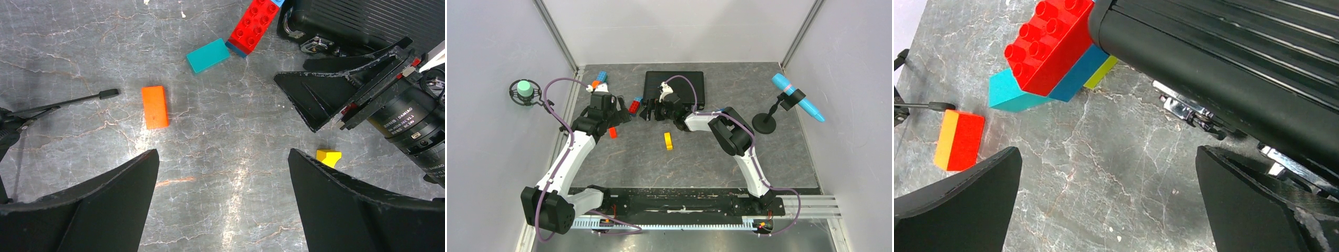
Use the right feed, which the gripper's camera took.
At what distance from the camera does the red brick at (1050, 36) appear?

Around 16.4 centimeters.

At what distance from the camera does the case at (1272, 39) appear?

Around 8.2 centimeters.

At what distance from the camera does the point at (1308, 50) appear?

Around 7.7 centimeters.

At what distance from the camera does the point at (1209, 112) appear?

Around 10.7 centimeters.

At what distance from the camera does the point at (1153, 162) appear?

Around 17.1 centimeters.

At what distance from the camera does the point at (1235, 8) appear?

Around 8.9 centimeters.

